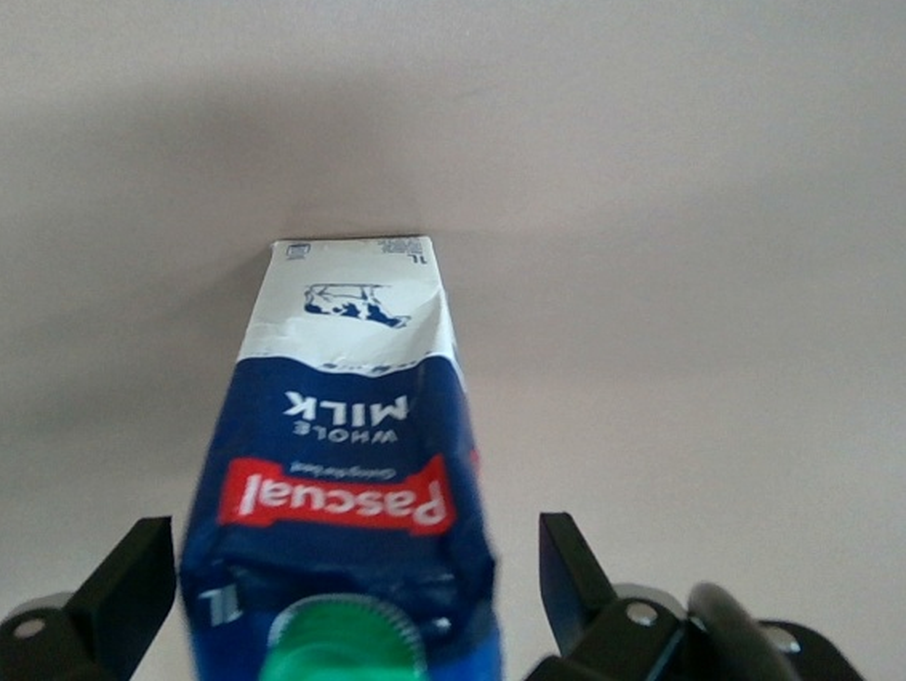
In the plane at right angles to the fingers, the tool must move to align with the green cap by 2 millimetres left and 2 millimetres down.
In this image, the depth of the green cap is roughly 121 millimetres.
